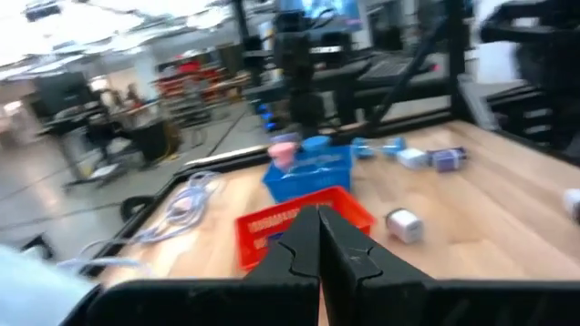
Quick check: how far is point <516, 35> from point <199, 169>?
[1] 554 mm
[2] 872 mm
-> 2
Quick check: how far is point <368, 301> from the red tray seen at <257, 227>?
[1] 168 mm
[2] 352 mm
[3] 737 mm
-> 2
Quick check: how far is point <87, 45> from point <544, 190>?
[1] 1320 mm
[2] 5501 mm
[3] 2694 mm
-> 2
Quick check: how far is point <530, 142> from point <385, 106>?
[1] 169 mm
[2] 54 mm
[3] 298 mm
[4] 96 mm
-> 3
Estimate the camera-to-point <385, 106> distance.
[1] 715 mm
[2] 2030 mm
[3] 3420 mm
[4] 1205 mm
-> 1
